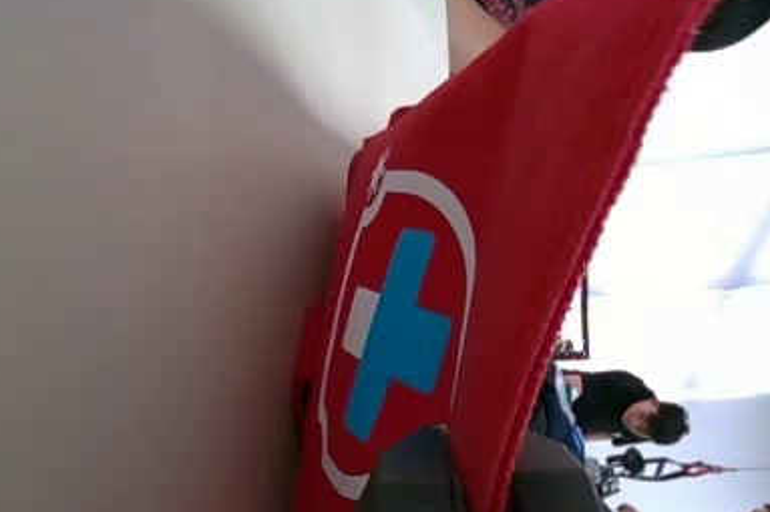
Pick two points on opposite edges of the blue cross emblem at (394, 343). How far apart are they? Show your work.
Actual size ~ 3.5 cm
Edges: (373, 431), (422, 232)
Apparent size = sqrt((422 - 373)**2 + (431 - 232)**2) = 205 px
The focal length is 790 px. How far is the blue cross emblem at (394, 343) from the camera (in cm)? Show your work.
Depth = focal length * actual size / apparent size = 790 * 3.5 / 205 = 13.5 cm
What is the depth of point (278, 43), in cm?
19.8
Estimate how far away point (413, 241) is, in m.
0.13
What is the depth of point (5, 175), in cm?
9.3
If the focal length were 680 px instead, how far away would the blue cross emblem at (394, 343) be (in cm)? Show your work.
Depth = focal length * actual size / apparent size = 680 * 3.5 / 205 = 11.6 cm
